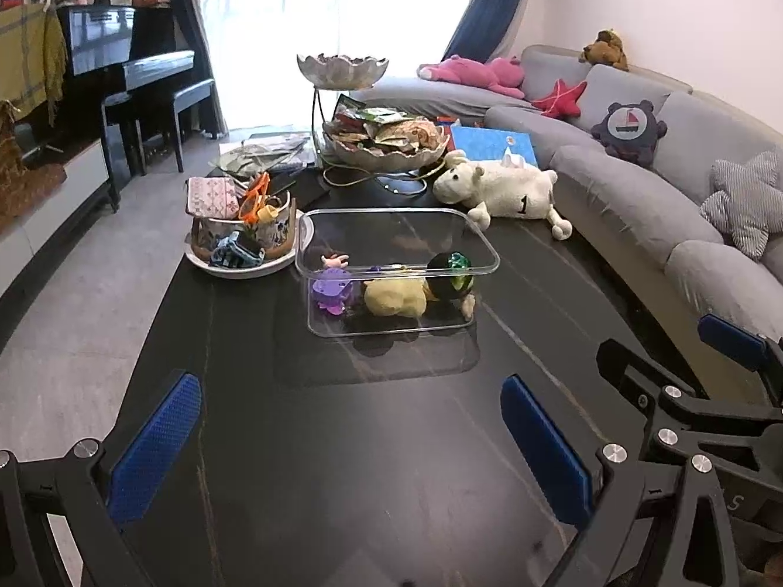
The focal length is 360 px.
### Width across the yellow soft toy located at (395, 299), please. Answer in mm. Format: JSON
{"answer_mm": 43}

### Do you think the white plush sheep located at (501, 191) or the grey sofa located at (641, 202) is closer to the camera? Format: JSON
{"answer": "white plush sheep"}

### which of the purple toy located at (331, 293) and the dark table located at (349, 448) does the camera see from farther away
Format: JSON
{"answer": "purple toy"}

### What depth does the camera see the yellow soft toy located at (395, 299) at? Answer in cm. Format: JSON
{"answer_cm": 40.0}

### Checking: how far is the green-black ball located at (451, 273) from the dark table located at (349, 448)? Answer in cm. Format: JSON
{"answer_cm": 20.6}

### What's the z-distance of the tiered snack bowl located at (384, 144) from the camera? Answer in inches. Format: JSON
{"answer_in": 26.4}

